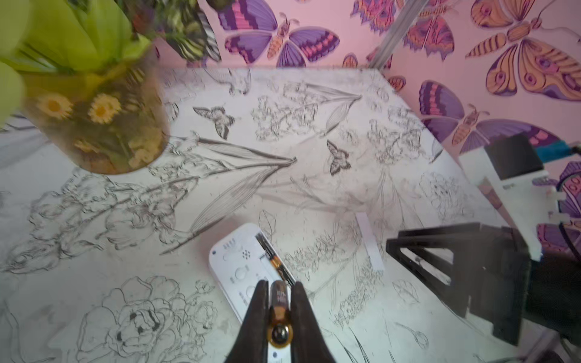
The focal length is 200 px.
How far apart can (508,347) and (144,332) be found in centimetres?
54.4

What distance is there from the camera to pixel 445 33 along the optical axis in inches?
21.84

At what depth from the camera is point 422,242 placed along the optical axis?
8.05 inches

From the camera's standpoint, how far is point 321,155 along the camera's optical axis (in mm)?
441

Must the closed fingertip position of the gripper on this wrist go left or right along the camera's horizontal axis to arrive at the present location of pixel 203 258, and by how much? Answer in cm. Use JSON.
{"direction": "left", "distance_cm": 10.7}

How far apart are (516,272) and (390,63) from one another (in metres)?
0.75

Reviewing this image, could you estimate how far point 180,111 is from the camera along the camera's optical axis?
0.40 metres

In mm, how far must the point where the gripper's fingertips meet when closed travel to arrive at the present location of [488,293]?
178

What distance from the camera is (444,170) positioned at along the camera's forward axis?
527mm

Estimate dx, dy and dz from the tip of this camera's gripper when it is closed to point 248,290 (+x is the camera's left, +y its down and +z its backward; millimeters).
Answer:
(37, 72, -141)

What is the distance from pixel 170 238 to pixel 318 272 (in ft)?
0.73

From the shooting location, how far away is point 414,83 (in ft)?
2.15

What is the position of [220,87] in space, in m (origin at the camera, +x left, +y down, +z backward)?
(0.138, -0.195, -0.466)

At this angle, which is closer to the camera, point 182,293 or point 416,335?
point 182,293

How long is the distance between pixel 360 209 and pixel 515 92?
450 millimetres

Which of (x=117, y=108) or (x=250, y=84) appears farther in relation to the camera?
(x=250, y=84)

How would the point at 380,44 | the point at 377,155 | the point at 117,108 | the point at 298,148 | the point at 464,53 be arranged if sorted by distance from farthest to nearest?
the point at 380,44 > the point at 464,53 > the point at 377,155 > the point at 298,148 > the point at 117,108

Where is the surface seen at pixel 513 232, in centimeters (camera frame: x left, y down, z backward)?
(-22.7, 4.9, -19.8)

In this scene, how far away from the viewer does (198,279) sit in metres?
0.27

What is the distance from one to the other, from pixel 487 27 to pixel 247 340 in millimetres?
755

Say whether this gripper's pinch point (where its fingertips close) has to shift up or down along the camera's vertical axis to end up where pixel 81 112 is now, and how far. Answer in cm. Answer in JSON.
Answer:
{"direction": "up", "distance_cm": 11.6}

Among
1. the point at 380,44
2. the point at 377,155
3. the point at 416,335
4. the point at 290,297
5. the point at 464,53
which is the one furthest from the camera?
the point at 380,44

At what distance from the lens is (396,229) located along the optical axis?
394 millimetres

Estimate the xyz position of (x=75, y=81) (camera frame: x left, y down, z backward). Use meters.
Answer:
(0.188, -0.084, -0.187)

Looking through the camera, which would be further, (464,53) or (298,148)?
(464,53)

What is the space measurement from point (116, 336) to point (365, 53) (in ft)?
2.84

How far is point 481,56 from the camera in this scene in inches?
19.66
